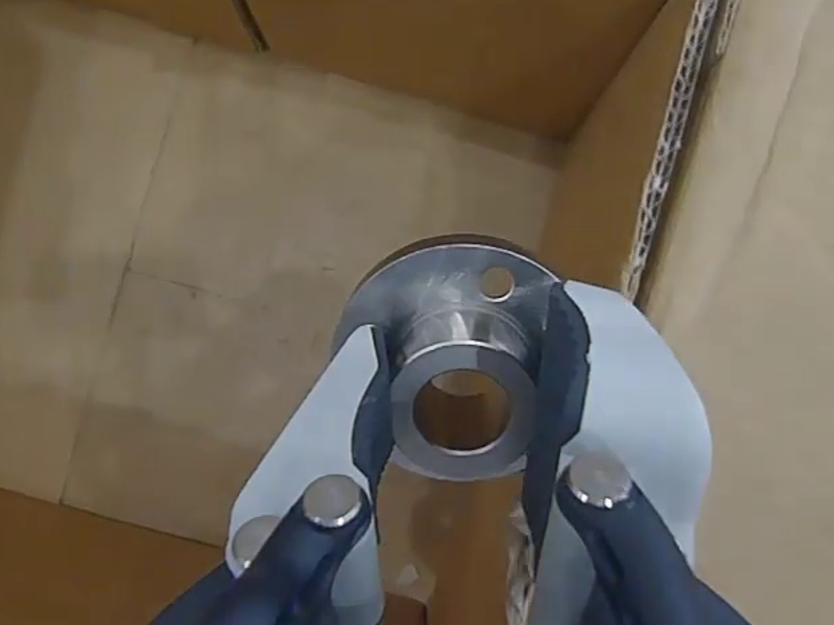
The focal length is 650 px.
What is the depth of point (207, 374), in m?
0.292
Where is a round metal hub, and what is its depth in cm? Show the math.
Location: (445, 306)
Edges: (418, 473), (458, 238)
Size in the image = sqrt((458 - 418)**2 + (473 - 238)**2) = 238 px
True size ~ 4.9 cm
Depth = focal length * true size / size in the image = 650 * 4.9 / 238 = 13.4 cm
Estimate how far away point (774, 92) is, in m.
0.140
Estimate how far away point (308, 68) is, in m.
0.293
